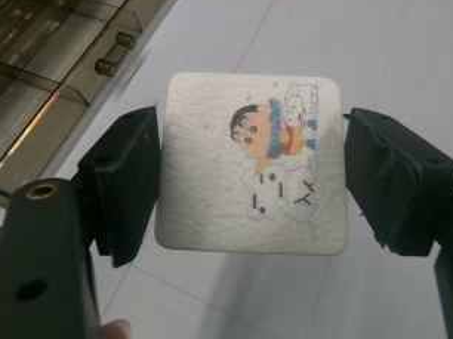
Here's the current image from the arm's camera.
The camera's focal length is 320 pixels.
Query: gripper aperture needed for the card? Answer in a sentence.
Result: The breadth of the card is about 5.6 cm.
